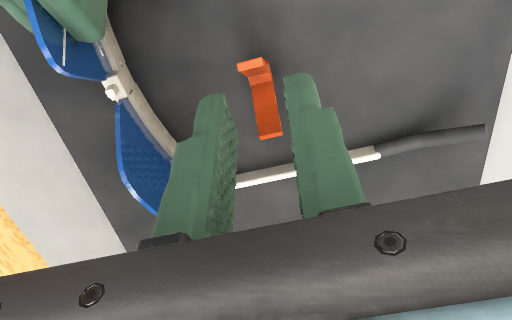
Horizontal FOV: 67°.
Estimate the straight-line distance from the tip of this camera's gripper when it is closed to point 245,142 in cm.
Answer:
5.1

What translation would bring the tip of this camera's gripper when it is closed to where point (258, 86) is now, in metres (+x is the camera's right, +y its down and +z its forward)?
(0.000, -0.012, 0.020)

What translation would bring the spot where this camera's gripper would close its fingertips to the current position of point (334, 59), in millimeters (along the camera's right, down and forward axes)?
(34, -24, 22)

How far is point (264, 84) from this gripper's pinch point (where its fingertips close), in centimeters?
2.3

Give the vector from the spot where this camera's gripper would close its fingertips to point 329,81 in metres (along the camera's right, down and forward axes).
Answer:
(0.033, -0.016, 0.028)

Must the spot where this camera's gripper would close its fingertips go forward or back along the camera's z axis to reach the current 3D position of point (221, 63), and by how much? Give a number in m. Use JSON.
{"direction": "forward", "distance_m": 0.022}

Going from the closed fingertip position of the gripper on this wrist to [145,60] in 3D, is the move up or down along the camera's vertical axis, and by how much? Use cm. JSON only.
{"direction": "up", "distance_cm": 2.3}

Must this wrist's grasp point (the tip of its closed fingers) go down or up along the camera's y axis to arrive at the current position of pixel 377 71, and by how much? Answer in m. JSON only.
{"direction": "up", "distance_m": 0.020}

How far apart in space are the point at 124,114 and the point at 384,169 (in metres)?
0.14

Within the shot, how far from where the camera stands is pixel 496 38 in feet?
0.55

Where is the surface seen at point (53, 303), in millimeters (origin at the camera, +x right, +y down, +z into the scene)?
(-35, 25, 67)

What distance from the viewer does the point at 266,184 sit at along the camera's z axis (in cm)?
21.8

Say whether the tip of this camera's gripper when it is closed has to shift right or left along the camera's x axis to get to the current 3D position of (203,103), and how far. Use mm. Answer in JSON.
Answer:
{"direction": "left", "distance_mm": 21}

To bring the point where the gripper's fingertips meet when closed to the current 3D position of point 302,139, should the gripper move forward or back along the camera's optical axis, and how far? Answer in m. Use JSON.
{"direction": "back", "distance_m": 0.043}

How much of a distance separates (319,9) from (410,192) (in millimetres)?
121

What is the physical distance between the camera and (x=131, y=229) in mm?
239

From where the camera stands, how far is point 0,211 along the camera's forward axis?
1.45m

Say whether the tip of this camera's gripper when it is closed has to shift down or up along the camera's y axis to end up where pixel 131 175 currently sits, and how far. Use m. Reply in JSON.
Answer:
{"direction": "down", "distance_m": 0.028}

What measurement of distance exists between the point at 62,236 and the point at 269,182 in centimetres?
14.0

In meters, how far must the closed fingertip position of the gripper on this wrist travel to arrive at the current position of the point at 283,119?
0.04
